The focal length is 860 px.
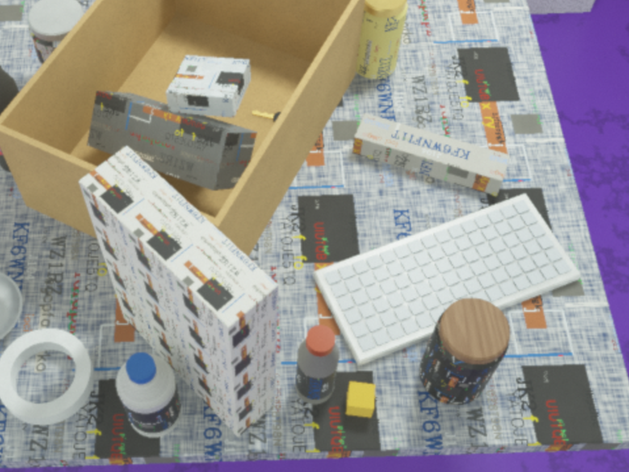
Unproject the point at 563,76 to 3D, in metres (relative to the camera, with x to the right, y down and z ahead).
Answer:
(0.675, -0.432, 2.399)

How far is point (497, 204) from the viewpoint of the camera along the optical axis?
3.707ft

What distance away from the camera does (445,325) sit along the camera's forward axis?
35.61 inches

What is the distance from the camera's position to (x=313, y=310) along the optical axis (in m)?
1.05

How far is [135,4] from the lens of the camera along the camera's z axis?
1.16 metres

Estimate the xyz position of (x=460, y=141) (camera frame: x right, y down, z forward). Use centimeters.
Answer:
(19.1, -12.5, 114.9)

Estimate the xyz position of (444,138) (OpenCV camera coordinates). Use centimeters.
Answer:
(17.1, -12.8, 115.0)

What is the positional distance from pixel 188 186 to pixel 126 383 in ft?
1.12

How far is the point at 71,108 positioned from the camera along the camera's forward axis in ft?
3.63

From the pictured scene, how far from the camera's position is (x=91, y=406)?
38.41 inches

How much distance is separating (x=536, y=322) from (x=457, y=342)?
0.20m

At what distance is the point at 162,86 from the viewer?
4.000 feet

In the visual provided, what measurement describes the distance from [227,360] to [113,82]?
0.56 meters

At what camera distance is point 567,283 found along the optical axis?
1.09 meters

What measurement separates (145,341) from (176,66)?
1.423 feet

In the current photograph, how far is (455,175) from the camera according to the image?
3.750ft

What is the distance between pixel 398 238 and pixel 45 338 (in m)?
0.46
